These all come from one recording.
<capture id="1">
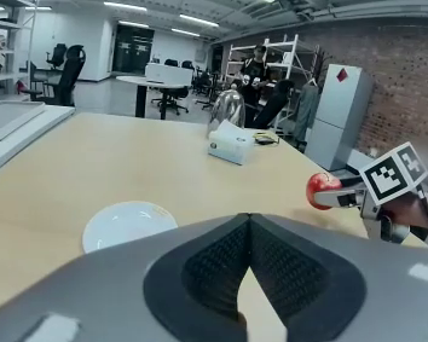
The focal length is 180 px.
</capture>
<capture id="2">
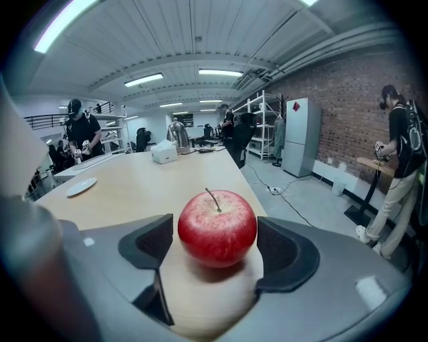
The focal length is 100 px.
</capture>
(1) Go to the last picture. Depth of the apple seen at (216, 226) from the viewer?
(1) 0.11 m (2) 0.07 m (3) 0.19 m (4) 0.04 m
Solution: (2)
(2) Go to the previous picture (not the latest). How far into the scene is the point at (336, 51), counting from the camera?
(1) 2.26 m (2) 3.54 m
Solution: (1)
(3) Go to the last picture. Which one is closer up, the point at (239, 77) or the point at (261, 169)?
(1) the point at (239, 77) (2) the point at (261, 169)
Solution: (2)
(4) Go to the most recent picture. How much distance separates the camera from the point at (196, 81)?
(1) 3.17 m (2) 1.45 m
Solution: (1)
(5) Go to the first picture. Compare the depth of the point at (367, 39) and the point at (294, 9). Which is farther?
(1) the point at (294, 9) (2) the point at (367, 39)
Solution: (1)
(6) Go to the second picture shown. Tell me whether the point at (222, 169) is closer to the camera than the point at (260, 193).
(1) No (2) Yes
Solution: (2)
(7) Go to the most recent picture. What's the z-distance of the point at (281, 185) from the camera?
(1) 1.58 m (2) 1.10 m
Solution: (1)
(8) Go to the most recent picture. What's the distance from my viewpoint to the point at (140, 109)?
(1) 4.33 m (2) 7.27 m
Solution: (1)
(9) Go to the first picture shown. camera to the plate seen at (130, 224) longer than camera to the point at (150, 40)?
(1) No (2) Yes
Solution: (1)
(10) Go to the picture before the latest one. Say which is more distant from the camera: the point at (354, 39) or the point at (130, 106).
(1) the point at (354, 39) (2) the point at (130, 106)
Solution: (2)
